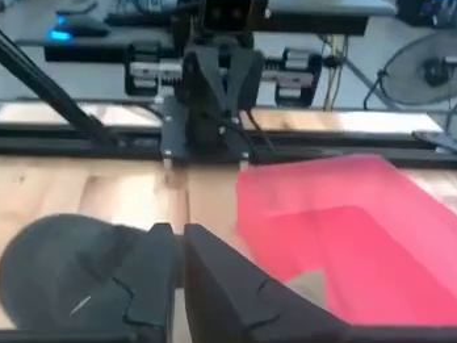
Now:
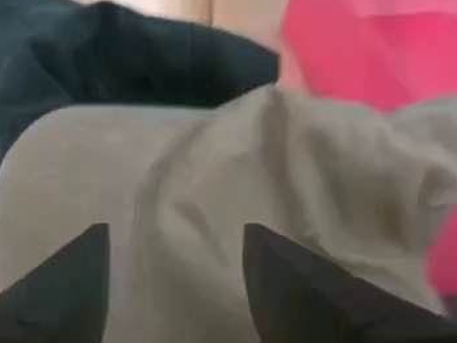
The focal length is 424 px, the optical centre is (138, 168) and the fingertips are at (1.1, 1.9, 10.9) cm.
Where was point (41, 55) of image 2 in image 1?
[83, 263]
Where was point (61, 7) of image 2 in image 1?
[92, 229]
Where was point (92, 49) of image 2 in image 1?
[113, 255]
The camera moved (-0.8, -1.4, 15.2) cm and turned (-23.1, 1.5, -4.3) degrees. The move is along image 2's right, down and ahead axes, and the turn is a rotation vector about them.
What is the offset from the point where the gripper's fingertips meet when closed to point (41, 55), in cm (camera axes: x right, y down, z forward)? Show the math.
Same point in image 1: (83, 263)
Lens distortion: small
Corrected for the turn = (83, 263) rotated by (23.1, -1.5, 4.3) degrees = (71, 85)
Shift in x = 71 − 41 = 30 px
Pixels from centre = 71 − 138 = -67 px
Depth = (focal length × move right − pixels from centre × move ahead) / shift = (424 × (-0.8) − (-67) × 15.2) / 30 = (-339.2 − (-1018.4)) / 30 = 679.2 / 30 = 22.6 cm
Right of the camera = (x − centre x) × depth / focal length = (41 − 138) × 22.6 / 424 = -5.2 cm
Down from the camera = (y − centre y) × depth / focal length = (55 − 168) × 22.6 / 424 = -6.0 cm
From the fingertips = (right, down, depth) − fingertips = (-5.2, -6.0, 22.6) − (1.1, 1.9, 10.9) = (-6.3, -7.9, 11.7) cm
Between the fingers? no
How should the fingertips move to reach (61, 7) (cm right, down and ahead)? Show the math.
Same point in image 1: (92, 229)
Lens distortion: small
Corrected for the turn = (92, 229) rotated by (23.1, -1.5, 4.3) degrees = (81, 51)
Shift in y = 51 − 7 = 44 px
Pixels from centre = 51 − 168 = -117 px
Depth = (focal length × move down − pixels from centre × move ahead) / shift = (424 × (-1.4) − (-117) × 15.2) / 44 = (-593.6 − (-1778.4)) / 44 = 1184.8 / 44 = 26.9 cm
Right of the camera = (x − centre x) × depth / focal length = (61 − 138) × 26.9 / 424 = -4.9 cm
Down from the camera = (y − centre y) × depth / focal length = (7 − 168) × 26.9 / 424 = -10.2 cm
From the fingertips = (right, down, depth) − fingertips = (-4.9, -10.2, 26.9) − (1.1, 1.9, 10.9) = (-6.0, -12.1, 16.0) cm
Between the fingers? no
